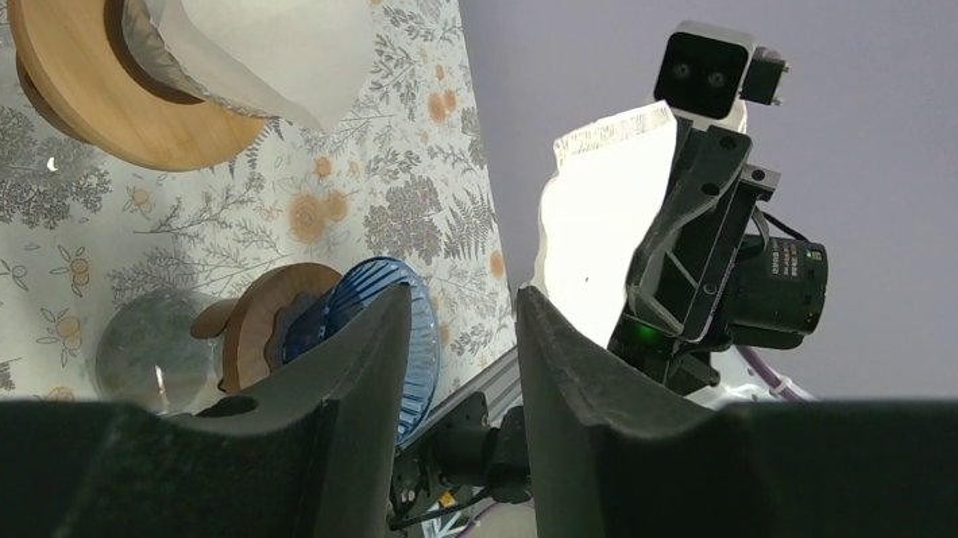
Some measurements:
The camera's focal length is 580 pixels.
sideways offset of the floral table cover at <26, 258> from fingertips: 253 millimetres left
the round wooden holder at <165, 130> sideways distance from gripper: 134 millimetres left
